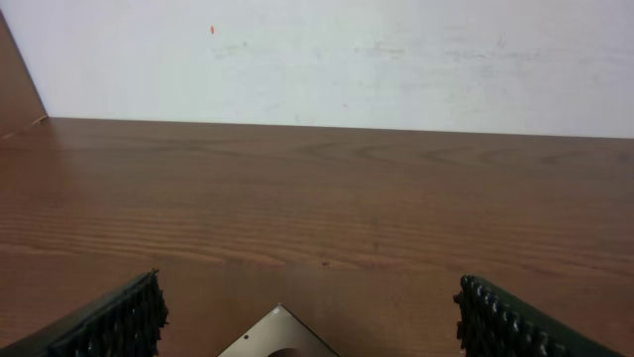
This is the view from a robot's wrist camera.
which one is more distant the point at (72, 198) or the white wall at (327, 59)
the white wall at (327, 59)

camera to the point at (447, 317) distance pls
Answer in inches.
about 10.9in

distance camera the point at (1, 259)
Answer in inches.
about 12.6in

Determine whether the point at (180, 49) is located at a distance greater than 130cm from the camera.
no

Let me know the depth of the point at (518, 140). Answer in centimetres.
about 59.2cm

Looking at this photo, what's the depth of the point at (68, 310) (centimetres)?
about 27.3cm

